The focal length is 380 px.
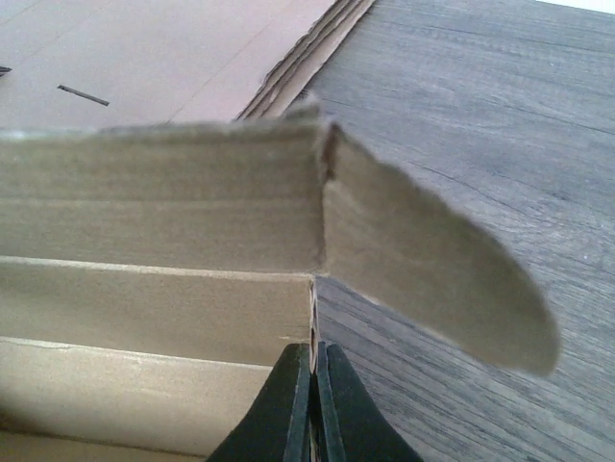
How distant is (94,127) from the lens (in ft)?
0.92

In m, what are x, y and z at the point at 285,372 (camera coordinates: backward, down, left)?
(-0.075, 0.028, 0.004)

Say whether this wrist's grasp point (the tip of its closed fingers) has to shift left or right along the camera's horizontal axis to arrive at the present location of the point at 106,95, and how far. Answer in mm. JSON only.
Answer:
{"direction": "left", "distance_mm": 164}

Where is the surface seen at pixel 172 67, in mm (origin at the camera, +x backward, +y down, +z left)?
(-317, -139, 114)

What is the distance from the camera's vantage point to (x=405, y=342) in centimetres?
19.4

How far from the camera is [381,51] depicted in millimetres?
333

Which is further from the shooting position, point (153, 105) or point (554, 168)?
point (153, 105)

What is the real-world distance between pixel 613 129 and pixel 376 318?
0.23m

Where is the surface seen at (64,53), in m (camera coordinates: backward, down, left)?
(-0.340, -0.163, 0.221)

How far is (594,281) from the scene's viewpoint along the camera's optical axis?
0.676 feet

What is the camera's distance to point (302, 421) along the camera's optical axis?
0.201ft

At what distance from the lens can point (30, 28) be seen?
1.200ft

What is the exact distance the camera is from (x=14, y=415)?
179 millimetres

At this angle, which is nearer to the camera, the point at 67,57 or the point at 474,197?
the point at 474,197

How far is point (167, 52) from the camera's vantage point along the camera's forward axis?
33.1cm

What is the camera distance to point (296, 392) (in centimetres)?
6.9

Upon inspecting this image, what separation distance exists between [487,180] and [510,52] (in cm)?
15.4

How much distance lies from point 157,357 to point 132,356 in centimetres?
1.1

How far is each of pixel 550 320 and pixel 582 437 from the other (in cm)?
5.4

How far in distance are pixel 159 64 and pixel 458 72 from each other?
0.833 feet

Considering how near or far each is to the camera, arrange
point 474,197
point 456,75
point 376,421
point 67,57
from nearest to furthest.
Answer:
point 376,421, point 474,197, point 456,75, point 67,57

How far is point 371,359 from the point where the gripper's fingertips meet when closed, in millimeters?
104

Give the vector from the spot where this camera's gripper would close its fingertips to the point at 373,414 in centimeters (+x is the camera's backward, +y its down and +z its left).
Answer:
(3.6, -0.5, -0.9)

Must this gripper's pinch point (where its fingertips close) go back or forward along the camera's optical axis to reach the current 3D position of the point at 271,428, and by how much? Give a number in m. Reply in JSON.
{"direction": "back", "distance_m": 0.039}

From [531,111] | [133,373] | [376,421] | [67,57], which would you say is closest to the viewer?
[376,421]
